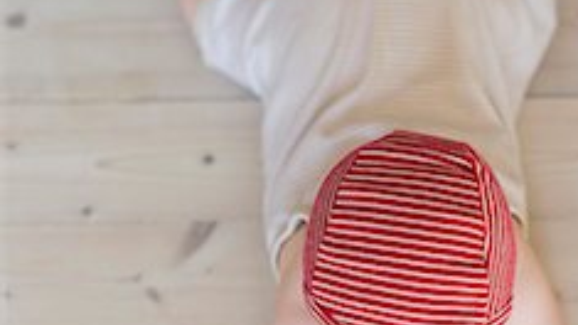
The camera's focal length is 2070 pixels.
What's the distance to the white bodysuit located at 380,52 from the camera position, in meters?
about 1.501 meters
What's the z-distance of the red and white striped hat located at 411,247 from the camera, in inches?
about 50.1 inches
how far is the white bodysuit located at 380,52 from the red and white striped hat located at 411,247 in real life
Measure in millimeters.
about 272 millimeters
